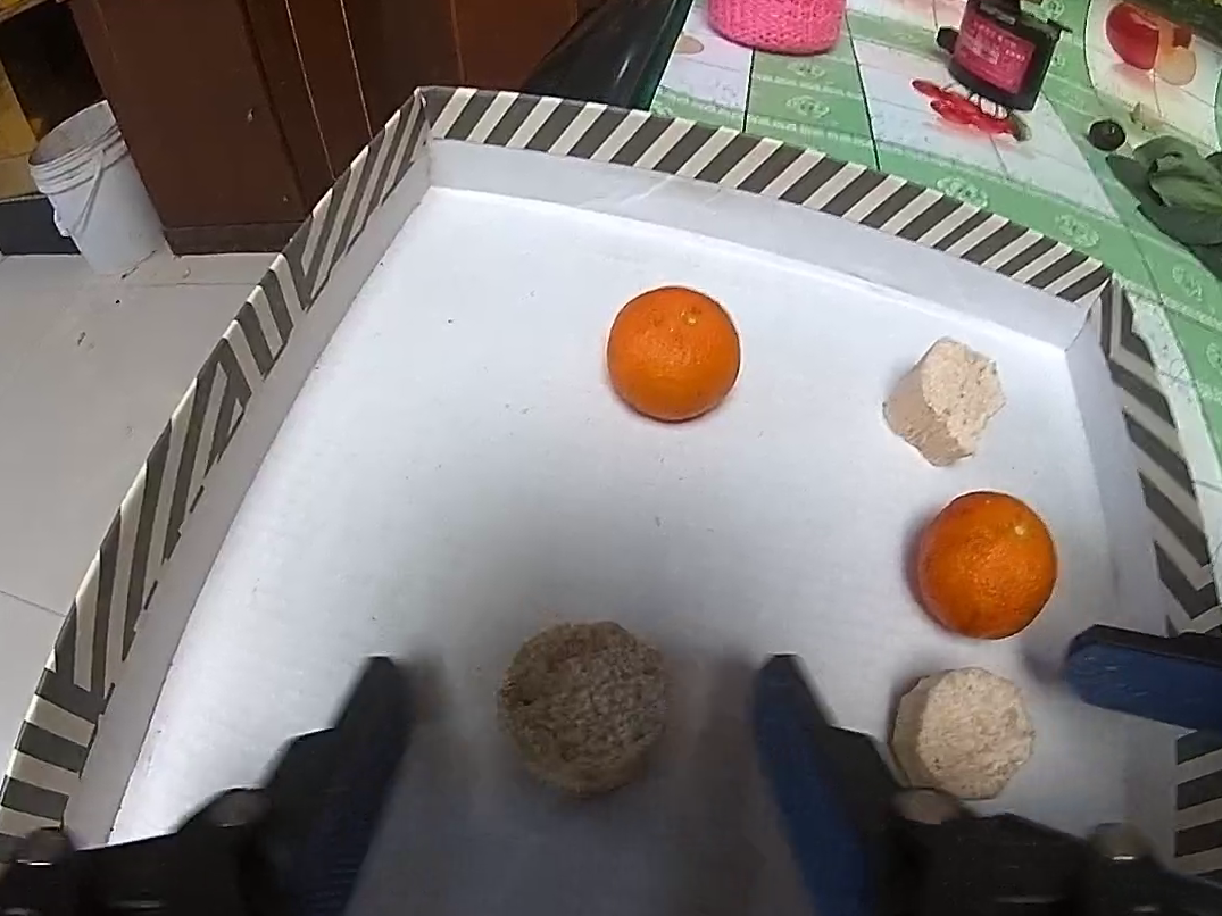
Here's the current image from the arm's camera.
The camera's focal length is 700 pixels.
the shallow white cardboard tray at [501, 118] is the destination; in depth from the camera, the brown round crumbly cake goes farther
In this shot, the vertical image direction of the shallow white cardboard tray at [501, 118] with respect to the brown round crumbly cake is up.
